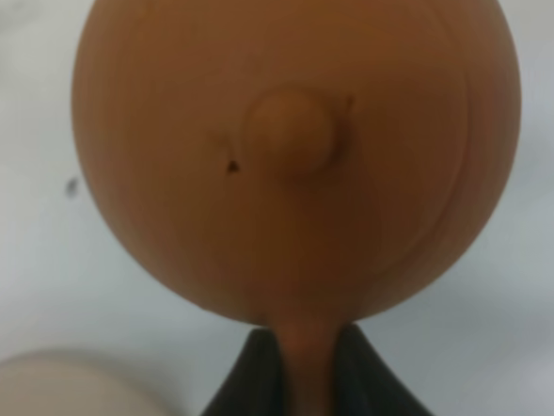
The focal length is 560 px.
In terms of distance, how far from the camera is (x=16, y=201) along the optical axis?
19.6 centimetres

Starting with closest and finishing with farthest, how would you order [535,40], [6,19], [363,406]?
[363,406], [6,19], [535,40]

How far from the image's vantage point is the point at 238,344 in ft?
0.700

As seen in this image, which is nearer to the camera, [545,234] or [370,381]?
[370,381]

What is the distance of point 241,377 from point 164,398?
0.126 meters

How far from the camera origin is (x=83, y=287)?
20.1 cm

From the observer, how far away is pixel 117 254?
204 mm

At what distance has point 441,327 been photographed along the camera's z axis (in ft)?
0.761

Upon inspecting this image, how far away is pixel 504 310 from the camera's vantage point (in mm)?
240

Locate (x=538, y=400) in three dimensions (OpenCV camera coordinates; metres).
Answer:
(0.111, 0.082, 0.244)

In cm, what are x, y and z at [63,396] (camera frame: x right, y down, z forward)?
(-7.4, 6.6, 20.0)

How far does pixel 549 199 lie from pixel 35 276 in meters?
0.206

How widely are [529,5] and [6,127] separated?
0.673ft

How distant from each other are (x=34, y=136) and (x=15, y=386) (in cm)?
8.6

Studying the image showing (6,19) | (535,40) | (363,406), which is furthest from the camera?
(535,40)

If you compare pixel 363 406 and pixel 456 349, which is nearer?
pixel 363 406

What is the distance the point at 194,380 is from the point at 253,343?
11.3 cm

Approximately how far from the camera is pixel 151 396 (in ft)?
0.678

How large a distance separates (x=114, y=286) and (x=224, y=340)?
45 mm

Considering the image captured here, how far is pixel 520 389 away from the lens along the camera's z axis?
0.792 ft

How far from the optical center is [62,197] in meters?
0.199

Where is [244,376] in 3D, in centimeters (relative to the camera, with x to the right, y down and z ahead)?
(-0.5, 2.8, 9.4)
